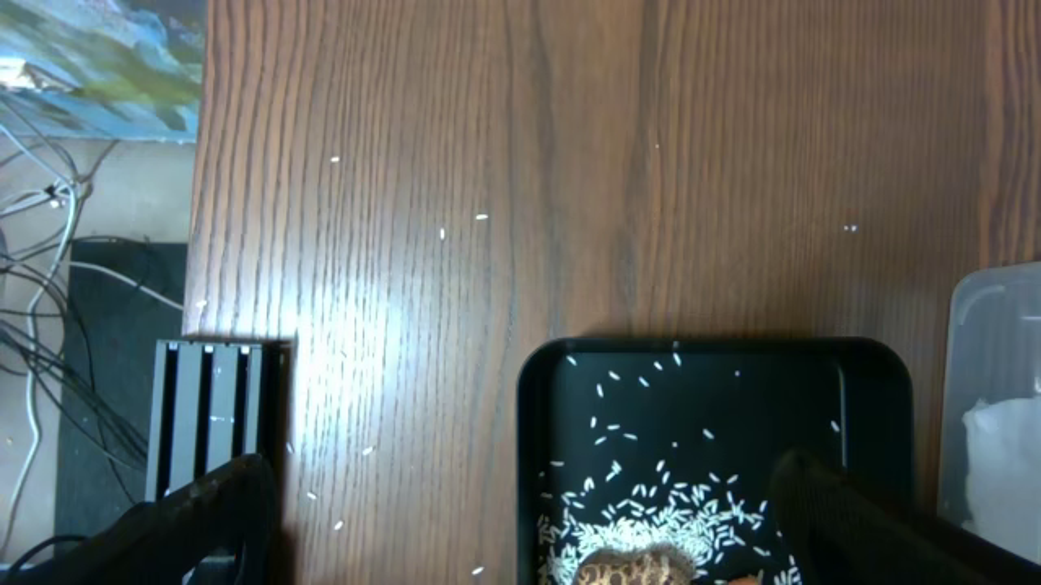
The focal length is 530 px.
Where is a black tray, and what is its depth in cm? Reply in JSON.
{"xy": [757, 390], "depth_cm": 28.6}
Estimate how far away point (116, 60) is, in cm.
79.2
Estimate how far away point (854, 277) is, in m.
0.290
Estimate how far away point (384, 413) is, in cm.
29.6
